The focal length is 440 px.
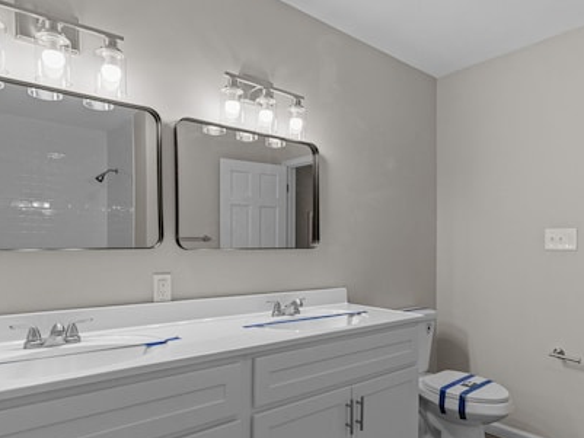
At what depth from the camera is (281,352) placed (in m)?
1.47

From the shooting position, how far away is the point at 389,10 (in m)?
2.30

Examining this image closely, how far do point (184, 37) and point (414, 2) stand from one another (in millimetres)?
1121

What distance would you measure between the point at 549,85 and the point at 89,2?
228cm

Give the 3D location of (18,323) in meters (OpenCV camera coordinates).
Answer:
(-0.86, 0.34, 1.50)

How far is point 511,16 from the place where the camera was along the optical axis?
227cm

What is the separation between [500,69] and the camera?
105 inches

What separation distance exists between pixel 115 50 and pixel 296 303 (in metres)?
1.22

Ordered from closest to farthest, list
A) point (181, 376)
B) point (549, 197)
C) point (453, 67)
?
point (181, 376) → point (549, 197) → point (453, 67)

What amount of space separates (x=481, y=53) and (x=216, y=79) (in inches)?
65.6

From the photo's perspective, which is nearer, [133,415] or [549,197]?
[133,415]

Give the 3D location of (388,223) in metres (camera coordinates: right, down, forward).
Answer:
(0.60, 0.03, 2.66)

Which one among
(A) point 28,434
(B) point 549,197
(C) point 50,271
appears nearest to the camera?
(A) point 28,434

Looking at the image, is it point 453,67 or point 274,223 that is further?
point 453,67

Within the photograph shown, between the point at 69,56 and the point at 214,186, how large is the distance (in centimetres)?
67

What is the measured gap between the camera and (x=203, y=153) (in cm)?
194

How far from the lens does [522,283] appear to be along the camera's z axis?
2488 millimetres

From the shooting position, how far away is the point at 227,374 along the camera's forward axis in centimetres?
135

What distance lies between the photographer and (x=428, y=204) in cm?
294

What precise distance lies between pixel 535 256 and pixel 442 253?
647 mm

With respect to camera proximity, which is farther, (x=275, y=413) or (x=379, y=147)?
(x=379, y=147)

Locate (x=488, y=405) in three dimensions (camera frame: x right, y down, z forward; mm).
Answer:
(942, 893, 1955)

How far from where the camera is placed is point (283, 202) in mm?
2191
